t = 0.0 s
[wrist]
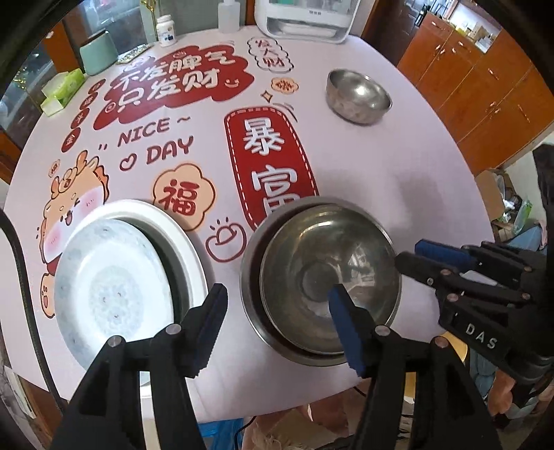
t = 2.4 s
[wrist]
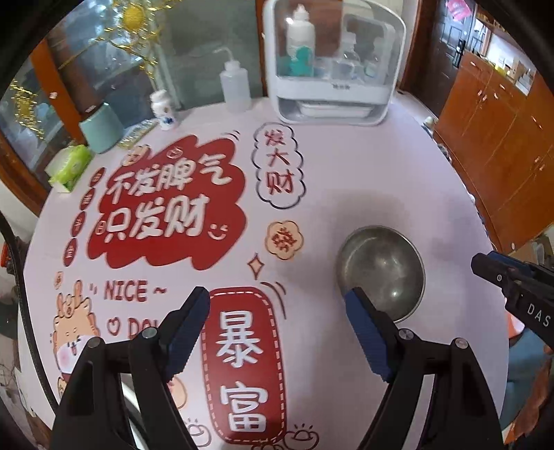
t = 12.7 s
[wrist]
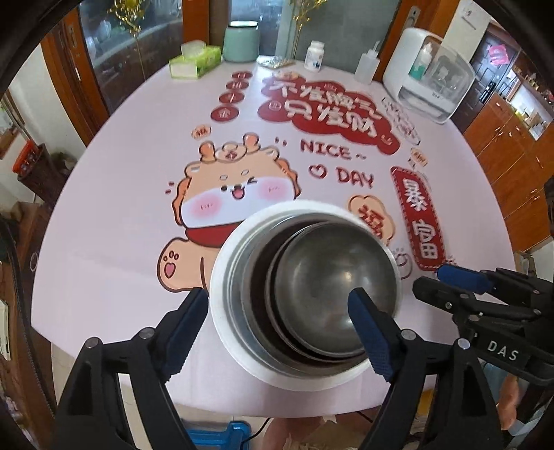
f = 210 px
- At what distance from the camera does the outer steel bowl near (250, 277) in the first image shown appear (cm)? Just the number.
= 16.2
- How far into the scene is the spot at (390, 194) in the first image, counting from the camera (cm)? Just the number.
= 26.7
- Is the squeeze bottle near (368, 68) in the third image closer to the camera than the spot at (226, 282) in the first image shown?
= no
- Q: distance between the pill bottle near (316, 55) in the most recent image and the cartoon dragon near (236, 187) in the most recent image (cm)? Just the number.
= 51.3
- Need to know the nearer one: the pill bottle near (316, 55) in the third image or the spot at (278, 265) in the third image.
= spot at (278, 265) in the third image
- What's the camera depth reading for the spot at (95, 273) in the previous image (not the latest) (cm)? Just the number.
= 26.5
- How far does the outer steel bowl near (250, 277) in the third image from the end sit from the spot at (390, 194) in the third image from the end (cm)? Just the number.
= 23.0
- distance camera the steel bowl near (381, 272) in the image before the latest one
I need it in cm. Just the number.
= 22.3
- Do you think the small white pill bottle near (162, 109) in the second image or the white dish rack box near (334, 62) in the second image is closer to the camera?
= white dish rack box
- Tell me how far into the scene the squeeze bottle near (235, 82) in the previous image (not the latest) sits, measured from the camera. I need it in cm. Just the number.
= 36.9
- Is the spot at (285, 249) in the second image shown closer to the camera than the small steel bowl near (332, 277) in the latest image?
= no
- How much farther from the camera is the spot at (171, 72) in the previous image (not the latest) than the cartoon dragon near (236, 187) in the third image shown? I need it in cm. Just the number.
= 10.5
